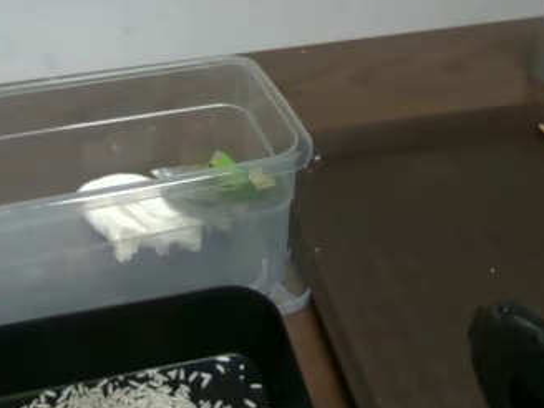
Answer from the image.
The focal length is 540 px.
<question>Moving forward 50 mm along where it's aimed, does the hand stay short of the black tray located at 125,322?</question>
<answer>Yep</answer>
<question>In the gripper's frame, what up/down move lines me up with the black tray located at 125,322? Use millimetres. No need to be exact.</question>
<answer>122 mm down</answer>
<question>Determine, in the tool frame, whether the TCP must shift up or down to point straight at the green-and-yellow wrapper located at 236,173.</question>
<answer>Down</answer>
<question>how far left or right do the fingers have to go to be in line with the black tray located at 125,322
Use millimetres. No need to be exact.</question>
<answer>48 mm left</answer>
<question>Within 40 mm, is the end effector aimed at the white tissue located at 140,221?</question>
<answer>Nope</answer>
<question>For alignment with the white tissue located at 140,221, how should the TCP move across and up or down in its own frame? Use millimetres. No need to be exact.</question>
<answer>41 mm left, 76 mm down</answer>
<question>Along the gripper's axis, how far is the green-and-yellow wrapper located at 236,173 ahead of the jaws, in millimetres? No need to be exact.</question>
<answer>151 mm</answer>
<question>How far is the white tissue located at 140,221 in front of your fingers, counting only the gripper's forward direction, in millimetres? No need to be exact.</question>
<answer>144 mm</answer>
